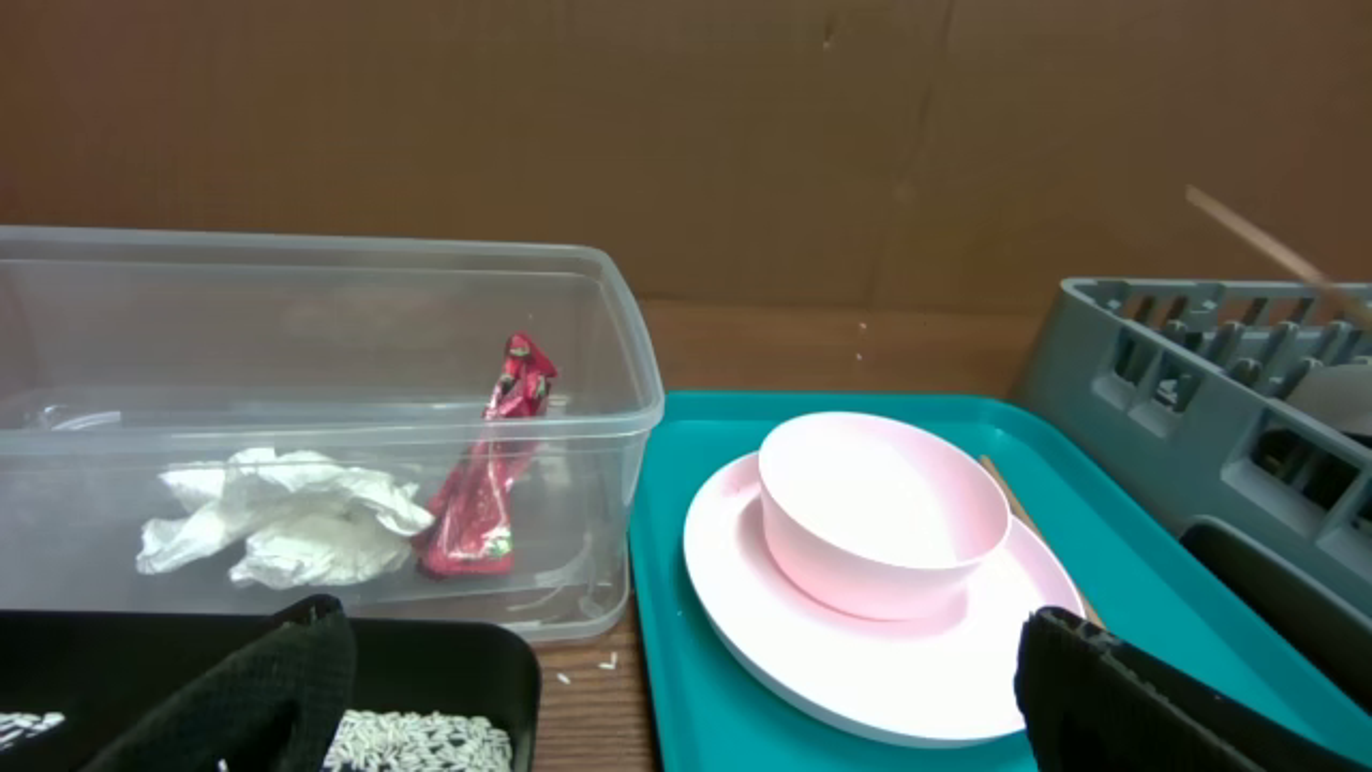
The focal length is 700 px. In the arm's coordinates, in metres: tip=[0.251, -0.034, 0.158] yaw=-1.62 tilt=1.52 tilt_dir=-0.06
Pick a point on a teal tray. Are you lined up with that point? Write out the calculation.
Teal tray: pixel (732, 728)
Going straight down, the gripper lands: below the picture
Offset right in the picture ≈ 0.041 m
Offset up in the picture ≈ 0.103 m
Picture right, in the arm's axes = (cos(yaw), sin(yaw)) = (cos(-1.62), sin(-1.62)) = (-0.049, -0.999)
Picture up, in the arm's axes = (-sin(yaw), cos(yaw)) = (0.999, -0.049)
Move = offset right × picture right + offset up × picture up = 0.041 × (-0.049, -0.999) + 0.103 × (0.999, -0.049) = (0.101, -0.046) m
New position = tip + move = (0.251, -0.034) + (0.101, -0.046) = (0.352, -0.080) m
Length of the move = √(0.101² + (-0.046)²) = 0.111 m
Lined up (within 0.02 m)? 0.111 ≥ 0.02, so no
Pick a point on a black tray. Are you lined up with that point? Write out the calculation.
Black tray: pixel (455, 667)
Going straight down, the gripper lands: below the picture
Offset right in the picture ≈ -0.063 m
Offset up in the picture ≈ 0.100 m
Picture right, in the arm's axes = (cos(yaw), sin(yaw)) = (cos(-1.62), sin(-1.62)) = (-0.049, -0.999)
Picture up, in the arm's axes = (-sin(yaw), cos(yaw)) = (0.999, -0.049)
Move = offset right × picture right + offset up × picture up = -0.063 × (-0.049, -0.999) + 0.100 × (0.999, -0.049) = (0.103, 0.058) m
New position = tip + move = (0.251, -0.034) + (0.103, 0.058) = (0.354, 0.024) m
Length of the move = √(0.103² + 0.058²) = 0.118 m
Lined up (within 0.02 m)? 0.118 ≥ 0.02, so no
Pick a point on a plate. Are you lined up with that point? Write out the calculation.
Plate: pixel (907, 683)
Going straight down, the gripper lands: below the picture
Offset right in the picture ≈ 0.115 m
Offset up in the picture ≈ 0.125 m
Picture right, in the arm's axes = (cos(yaw), sin(yaw)) = (cos(-1.62), sin(-1.62)) = (-0.049, -0.999)
Picture up, in the arm's axes = (-sin(yaw), cos(yaw)) = (0.999, -0.049)
Move = offset right × picture right + offset up × picture up = 0.115 × (-0.049, -0.999) + 0.125 × (0.999, -0.049) = (0.119, -0.121) m
New position = tip + move = (0.251, -0.034) + (0.119, -0.121) = (0.370, -0.155) m
Length of the move = √(0.119² + (-0.121)²) = 0.170 m
Lined up (within 0.02 m)? 0.170 ≥ 0.02, so no
